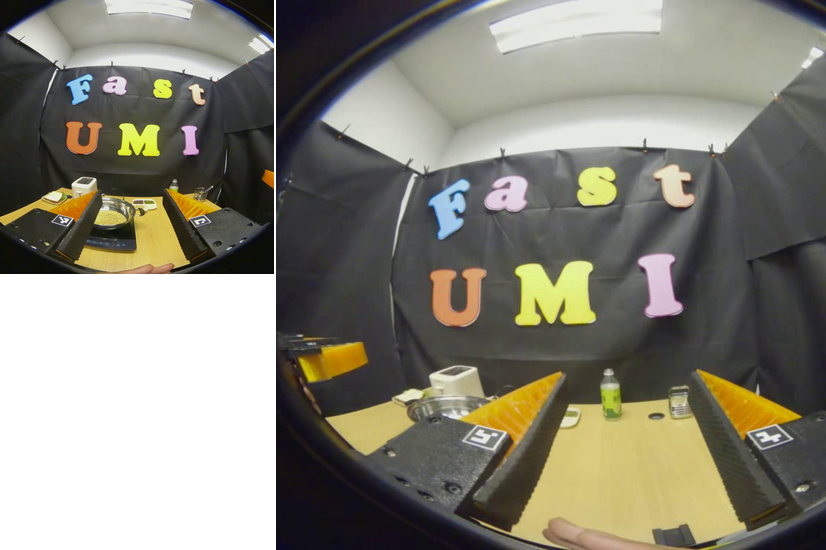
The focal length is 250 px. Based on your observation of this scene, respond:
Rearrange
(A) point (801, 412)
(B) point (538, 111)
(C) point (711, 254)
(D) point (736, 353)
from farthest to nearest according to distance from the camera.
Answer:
(B) point (538, 111)
(C) point (711, 254)
(D) point (736, 353)
(A) point (801, 412)

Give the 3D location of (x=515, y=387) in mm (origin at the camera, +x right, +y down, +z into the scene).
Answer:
(-190, 560, 1005)

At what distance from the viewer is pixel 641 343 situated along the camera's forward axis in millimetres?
918

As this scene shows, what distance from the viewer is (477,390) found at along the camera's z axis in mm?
900

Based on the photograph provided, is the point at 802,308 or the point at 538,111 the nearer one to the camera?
the point at 802,308

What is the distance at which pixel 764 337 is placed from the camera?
0.679 metres

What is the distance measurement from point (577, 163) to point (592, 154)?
108 mm

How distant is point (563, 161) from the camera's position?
49.38 inches

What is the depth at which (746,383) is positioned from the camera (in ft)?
2.360

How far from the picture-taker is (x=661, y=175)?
3.532 ft

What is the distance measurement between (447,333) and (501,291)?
0.348 meters

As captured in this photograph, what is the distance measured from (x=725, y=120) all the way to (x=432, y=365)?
9.384ft

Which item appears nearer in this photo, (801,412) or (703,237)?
(801,412)

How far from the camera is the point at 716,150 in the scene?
1048 mm

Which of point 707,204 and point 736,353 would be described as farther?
point 707,204

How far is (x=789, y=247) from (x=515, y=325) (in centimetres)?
115.9

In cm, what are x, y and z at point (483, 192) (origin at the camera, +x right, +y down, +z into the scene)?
(-38.7, -48.4, 122.8)

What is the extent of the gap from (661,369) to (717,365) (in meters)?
0.247

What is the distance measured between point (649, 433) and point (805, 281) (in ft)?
2.404

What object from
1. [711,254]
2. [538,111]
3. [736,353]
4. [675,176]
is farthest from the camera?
[538,111]

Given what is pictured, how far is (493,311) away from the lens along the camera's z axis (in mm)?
1099

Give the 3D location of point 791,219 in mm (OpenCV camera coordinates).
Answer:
(793, -237, 521)

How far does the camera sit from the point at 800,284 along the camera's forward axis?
19.02 inches
